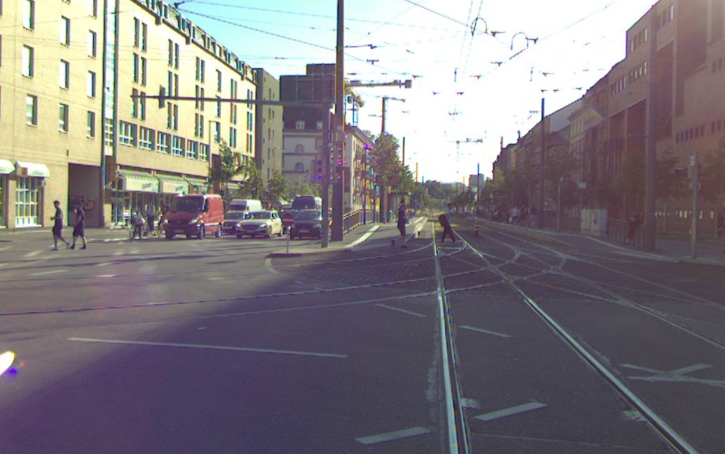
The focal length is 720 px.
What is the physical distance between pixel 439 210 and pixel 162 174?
38297 mm

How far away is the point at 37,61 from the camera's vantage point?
138 feet

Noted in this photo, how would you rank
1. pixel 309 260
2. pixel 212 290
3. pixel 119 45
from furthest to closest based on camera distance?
pixel 119 45 → pixel 309 260 → pixel 212 290

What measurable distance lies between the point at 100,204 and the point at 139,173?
7.22 metres

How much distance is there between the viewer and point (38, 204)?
42912 mm

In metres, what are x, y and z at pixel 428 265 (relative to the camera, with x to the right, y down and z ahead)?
(1.56, 0.92, 18.31)

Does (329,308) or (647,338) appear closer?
(647,338)

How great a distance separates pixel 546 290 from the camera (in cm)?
1358

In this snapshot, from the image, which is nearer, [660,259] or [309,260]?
[309,260]

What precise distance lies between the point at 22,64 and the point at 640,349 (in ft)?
135

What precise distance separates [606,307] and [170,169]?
199 ft

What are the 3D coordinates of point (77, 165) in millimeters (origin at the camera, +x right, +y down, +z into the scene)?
(-21031, -4335, 50921)

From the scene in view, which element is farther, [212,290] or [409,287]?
[409,287]

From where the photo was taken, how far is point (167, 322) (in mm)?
8800

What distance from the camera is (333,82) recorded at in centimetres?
3265

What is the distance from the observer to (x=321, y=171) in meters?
27.5

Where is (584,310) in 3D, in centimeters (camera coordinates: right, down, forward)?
(318, 116, 1114)

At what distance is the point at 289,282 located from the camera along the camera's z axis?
13741 millimetres

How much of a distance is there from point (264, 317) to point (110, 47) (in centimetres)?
4904

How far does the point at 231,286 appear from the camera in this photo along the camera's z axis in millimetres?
12602

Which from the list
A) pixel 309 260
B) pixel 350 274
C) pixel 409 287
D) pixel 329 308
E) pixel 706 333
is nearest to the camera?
pixel 706 333

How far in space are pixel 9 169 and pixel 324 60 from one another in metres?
21.7

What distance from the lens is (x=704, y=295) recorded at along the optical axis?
13624mm
